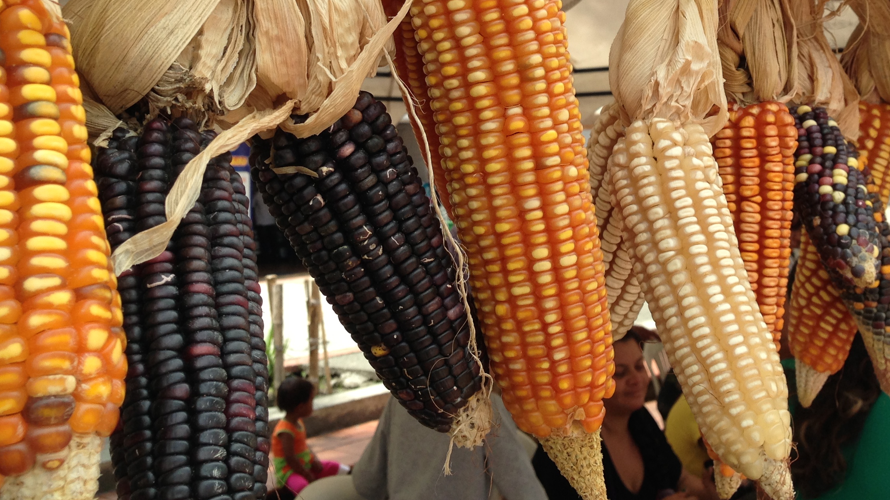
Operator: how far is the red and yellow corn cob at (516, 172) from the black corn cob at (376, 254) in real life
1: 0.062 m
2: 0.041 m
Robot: 1: 0.062 m
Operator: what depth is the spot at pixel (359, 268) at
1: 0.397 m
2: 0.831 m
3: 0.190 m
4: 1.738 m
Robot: 1: 0.397 m
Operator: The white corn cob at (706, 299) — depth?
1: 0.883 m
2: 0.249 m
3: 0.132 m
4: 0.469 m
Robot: 4: 0.469 m
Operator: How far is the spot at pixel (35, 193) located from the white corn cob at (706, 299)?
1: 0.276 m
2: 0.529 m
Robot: 1: 0.276 m
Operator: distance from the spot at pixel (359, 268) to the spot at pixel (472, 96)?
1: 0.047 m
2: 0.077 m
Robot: 2: 0.077 m
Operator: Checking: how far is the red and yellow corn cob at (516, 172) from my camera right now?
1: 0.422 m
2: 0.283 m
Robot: 1: 0.422 m
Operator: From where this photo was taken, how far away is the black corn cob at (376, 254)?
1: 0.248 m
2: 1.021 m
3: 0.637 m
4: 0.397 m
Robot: 4: 0.397 m
